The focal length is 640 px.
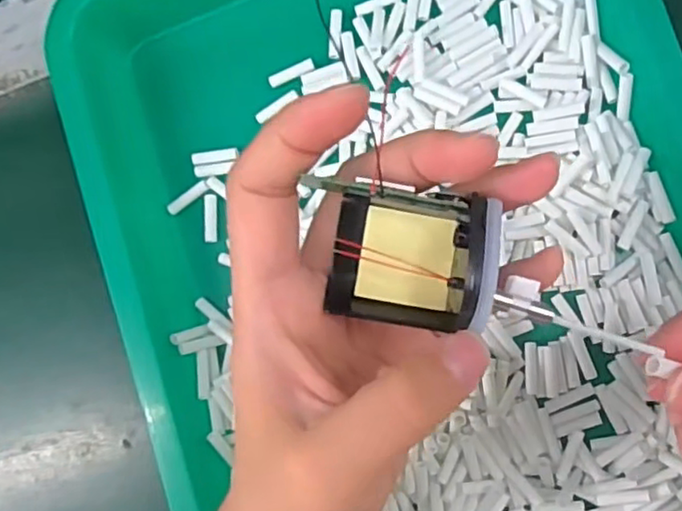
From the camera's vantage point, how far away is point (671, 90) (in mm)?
248

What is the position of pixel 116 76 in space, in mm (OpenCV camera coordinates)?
(-104, -85, 331)

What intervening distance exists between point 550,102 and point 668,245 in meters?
0.082

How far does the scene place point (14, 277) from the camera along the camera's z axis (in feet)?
1.193

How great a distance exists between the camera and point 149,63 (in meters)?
0.342

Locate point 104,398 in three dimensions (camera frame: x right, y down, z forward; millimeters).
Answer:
(-115, 73, 338)

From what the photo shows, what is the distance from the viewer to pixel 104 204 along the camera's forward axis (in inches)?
12.29

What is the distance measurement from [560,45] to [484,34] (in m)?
0.035

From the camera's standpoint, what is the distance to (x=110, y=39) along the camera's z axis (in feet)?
1.082

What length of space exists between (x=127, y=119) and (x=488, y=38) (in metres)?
0.177

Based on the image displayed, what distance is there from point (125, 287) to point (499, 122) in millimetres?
185

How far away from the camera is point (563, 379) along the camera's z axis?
0.266 m

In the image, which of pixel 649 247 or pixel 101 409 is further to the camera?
pixel 101 409

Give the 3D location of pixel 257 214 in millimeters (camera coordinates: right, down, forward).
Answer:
(-19, -10, 162)

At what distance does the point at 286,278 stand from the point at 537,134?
161 mm

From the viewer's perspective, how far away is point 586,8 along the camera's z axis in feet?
0.893

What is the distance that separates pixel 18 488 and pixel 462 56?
0.304 meters

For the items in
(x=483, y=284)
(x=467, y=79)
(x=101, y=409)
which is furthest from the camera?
(x=101, y=409)

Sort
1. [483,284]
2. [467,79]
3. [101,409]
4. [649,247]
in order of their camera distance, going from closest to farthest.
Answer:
1. [483,284]
2. [649,247]
3. [467,79]
4. [101,409]

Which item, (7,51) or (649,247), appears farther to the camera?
(7,51)

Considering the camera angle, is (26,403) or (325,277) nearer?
(325,277)

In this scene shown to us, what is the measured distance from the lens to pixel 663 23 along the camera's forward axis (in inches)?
9.75

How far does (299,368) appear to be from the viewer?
162mm
